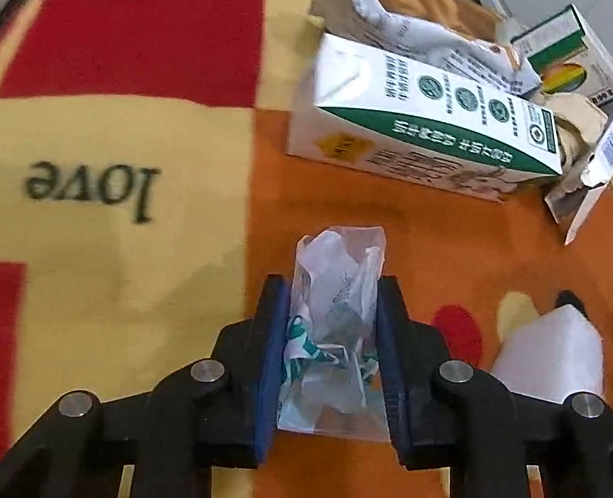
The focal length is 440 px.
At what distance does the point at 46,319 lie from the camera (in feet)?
0.437

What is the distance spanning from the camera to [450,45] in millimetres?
176

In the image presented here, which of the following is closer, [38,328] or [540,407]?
[540,407]

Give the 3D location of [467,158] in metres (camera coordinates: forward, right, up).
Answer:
(0.170, 0.067, 0.037)

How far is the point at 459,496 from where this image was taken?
0.060 metres

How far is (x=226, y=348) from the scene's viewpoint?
9.4cm

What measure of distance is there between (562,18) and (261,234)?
0.699 feet

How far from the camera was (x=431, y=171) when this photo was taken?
186 millimetres

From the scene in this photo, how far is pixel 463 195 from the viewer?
8.35 inches

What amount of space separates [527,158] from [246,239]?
4.89 inches

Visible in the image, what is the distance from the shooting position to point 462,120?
6.34 inches

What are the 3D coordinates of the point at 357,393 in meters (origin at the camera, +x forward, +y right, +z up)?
(0.111, 0.013, -0.038)

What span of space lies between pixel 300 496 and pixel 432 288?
0.102 m

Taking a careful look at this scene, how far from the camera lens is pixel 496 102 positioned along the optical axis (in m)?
0.169

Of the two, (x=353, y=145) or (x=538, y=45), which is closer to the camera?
(x=353, y=145)

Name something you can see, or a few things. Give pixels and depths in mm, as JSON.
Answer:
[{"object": "carton", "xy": [428, 120], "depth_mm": 158}]

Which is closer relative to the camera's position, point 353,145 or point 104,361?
point 104,361

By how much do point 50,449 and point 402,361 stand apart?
0.071 metres
